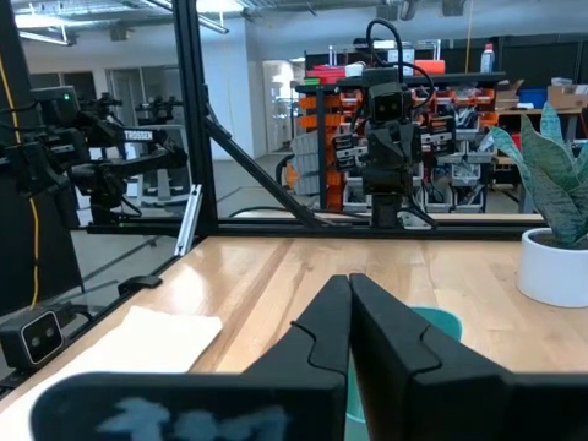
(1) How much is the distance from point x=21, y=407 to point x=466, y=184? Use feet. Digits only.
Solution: 7.4
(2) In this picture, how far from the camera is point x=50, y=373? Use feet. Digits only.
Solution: 1.3
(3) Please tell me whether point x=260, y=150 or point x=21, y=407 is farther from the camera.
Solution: point x=260, y=150
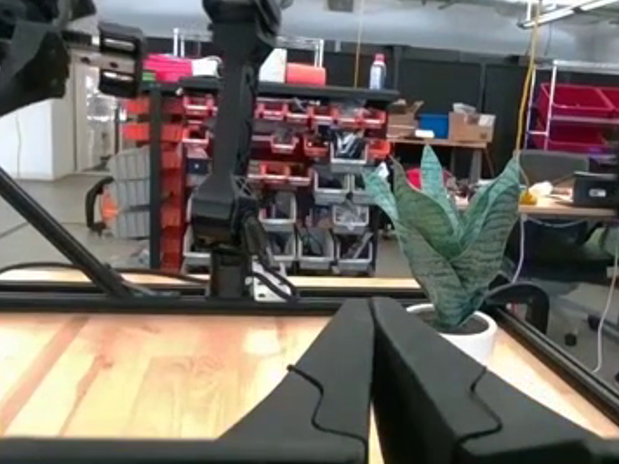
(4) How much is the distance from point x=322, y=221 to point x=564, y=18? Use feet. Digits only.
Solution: 12.6
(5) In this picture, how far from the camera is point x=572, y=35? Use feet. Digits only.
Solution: 16.3
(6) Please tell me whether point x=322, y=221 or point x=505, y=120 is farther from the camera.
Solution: point x=505, y=120
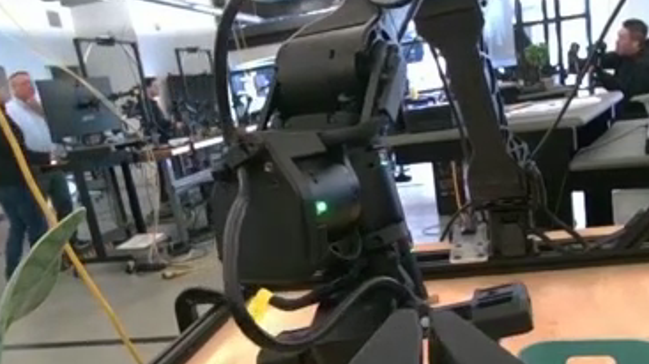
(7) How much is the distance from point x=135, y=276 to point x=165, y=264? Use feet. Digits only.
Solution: 0.8
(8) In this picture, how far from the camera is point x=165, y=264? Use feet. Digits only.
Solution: 14.2
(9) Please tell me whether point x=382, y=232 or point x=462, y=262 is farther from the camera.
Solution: point x=462, y=262
